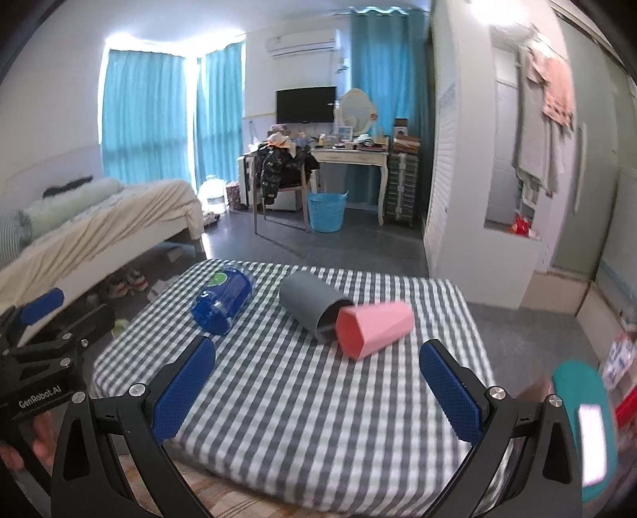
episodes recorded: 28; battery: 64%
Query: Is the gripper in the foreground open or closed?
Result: It's open.
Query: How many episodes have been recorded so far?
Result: 28 episodes
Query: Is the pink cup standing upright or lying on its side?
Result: The pink cup is lying on its side.
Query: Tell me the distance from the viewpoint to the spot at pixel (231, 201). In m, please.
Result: about 2.85 m
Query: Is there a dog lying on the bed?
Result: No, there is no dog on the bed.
